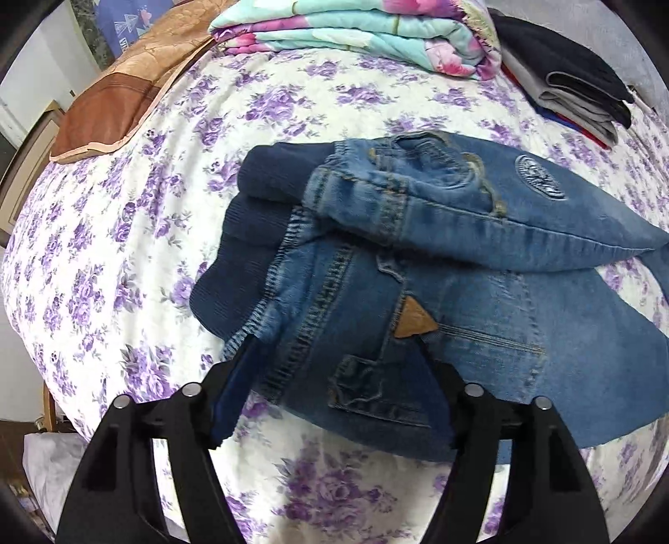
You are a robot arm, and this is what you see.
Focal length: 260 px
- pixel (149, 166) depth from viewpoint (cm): 19.8
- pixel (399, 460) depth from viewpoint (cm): 11.8
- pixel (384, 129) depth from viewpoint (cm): 19.9
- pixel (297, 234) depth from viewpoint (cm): 14.0
